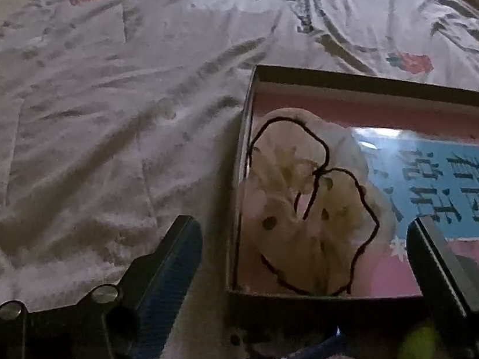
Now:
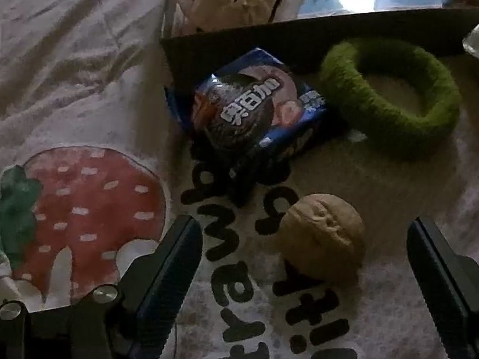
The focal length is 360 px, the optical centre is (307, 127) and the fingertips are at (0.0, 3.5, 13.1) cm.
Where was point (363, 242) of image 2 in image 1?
out of view
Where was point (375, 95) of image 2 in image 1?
out of view
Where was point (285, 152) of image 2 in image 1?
out of view
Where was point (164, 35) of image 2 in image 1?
[232, 279]
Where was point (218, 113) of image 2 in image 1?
out of view
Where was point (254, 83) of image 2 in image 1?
out of view
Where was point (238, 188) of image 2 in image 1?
out of view
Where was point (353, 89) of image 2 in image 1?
out of view
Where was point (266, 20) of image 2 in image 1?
[347, 283]
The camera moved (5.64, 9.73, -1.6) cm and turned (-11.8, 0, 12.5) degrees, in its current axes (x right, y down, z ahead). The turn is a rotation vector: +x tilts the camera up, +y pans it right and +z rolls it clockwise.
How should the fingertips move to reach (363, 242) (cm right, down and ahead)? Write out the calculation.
Match in image 1: out of view, so can't triangulate
Depth ≈ 12.6 cm
Right of the camera ≈ 2.0 cm
Down from the camera ≈ 4.2 cm
From the fingertips = (right, down, depth) - fingertips = (2.0, 4.2, 12.6) - (0.0, 3.5, 13.1) = (2.0, 0.7, -0.5) cm
Between the fingers? maybe
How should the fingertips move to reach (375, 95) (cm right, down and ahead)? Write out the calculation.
Match in image 1: out of view, so can't triangulate
Depth ≈ 15.8 cm
Right of the camera = (x - centre x) × depth / focal length = (375 - 307) × 15.8 / 360 = 3.0 cm
Down from the camera = (y - centre y) × depth / focal length = (95 - 127) × 15.8 / 360 = -1.4 cm
From the fingertips = (right, down, depth) - fingertips = (3.0, -1.4, 15.8) - (0.0, 3.5, 13.1) = (3.0, -4.9, 2.7) cm
Between the fingers? no
